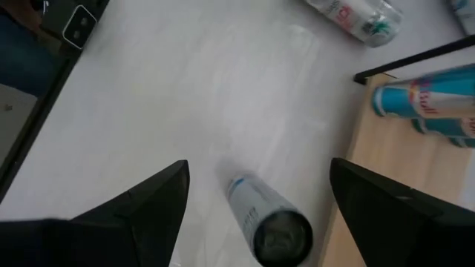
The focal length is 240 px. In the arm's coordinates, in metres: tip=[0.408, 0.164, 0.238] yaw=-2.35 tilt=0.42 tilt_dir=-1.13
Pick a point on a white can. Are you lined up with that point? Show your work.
White can: at (267, 223)
Spot straight below the gripper: (218, 151)
Offset right in the image: about 0.029 m
Offset up in the image: about -0.054 m
Image right, in the arm's axes = (cos(yaw), sin(yaw)) = (cos(-2.35), sin(-2.35)) = (-0.703, -0.711)
Image up, in the arm's axes = (-sin(yaw), cos(yaw)) = (0.711, -0.703)
Move = offset right * image right + offset up * image up = 0.029 * (-0.703, -0.711) + (-0.054) * (0.711, -0.703) = (-0.059, 0.017) m
Goal = tip + move = (0.408, 0.164) + (-0.059, 0.017) = (0.349, 0.181) m
Distance to move = sqrt((-0.059)^2 + 0.017^2) = 0.061 m
Lined up (within 0.02 m)? 0.061 >= 0.02, so no
